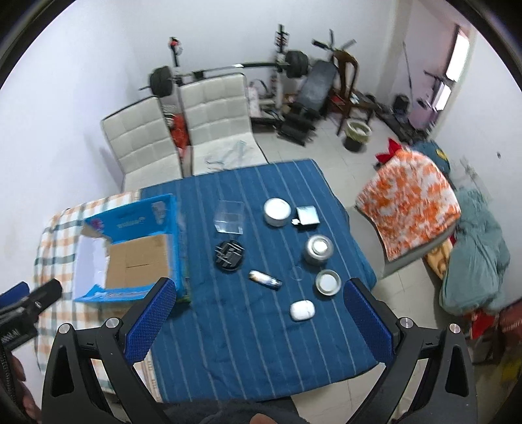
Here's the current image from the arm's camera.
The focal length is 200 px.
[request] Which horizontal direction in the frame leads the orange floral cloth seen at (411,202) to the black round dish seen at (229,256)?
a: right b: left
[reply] b: left
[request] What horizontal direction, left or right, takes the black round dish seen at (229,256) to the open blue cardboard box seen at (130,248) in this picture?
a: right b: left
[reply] b: left
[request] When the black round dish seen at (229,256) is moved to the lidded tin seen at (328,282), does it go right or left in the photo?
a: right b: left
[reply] a: right
